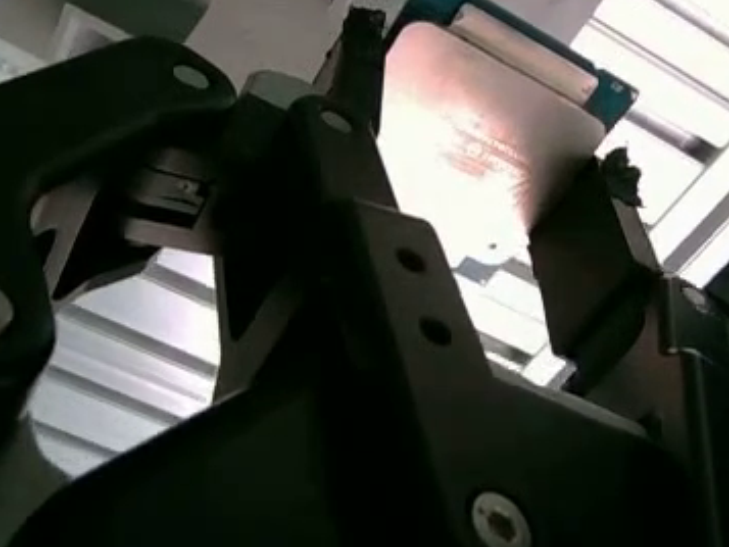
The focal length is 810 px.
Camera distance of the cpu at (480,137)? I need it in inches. Approximately 5.6 inches
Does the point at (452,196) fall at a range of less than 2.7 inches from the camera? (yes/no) No
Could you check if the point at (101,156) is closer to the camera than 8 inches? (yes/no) Yes
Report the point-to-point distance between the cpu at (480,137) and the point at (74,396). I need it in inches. Approximately 12.0 inches
